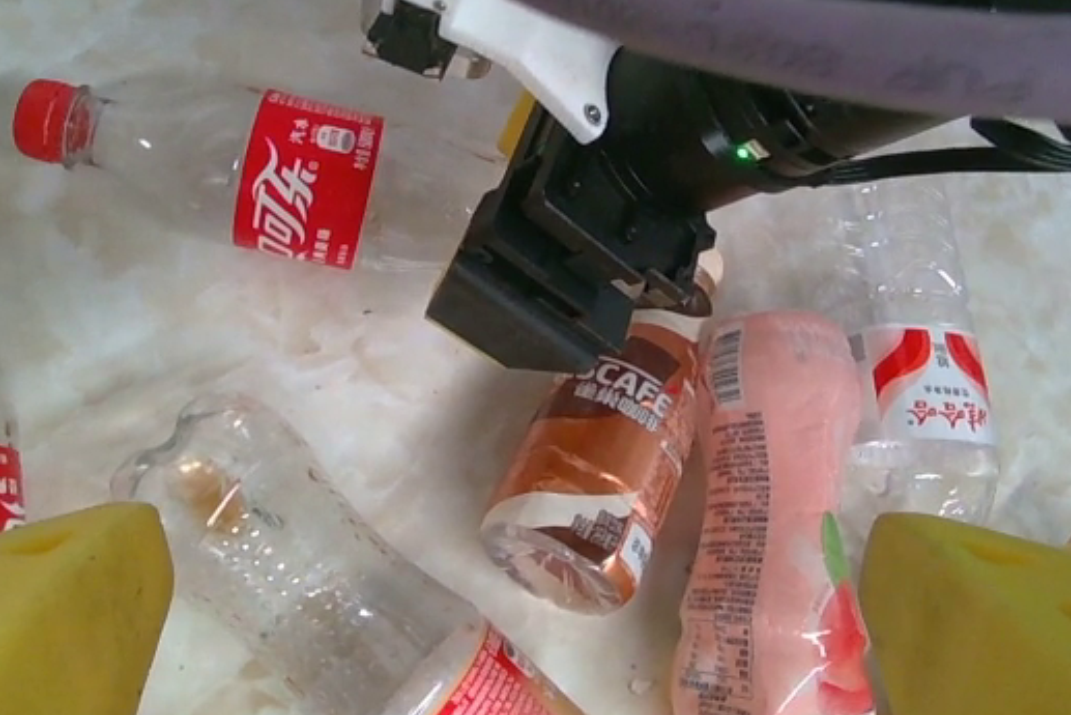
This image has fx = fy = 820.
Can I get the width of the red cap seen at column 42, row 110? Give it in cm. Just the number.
1.9

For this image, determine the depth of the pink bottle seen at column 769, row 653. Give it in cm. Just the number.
26.6

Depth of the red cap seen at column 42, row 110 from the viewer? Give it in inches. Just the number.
11.7

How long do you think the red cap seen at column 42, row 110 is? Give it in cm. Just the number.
2.9

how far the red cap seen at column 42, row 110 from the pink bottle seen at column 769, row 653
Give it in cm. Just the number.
31.8

